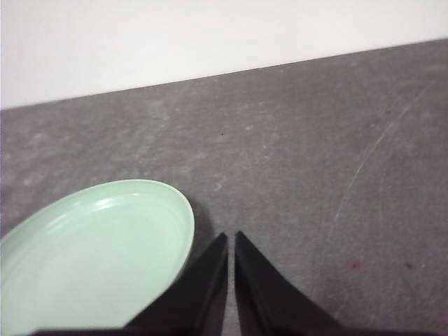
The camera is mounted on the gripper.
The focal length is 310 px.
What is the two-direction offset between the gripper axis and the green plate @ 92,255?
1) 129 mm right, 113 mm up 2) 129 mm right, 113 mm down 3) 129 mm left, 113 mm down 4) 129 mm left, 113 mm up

3

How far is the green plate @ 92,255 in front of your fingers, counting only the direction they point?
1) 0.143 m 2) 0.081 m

1

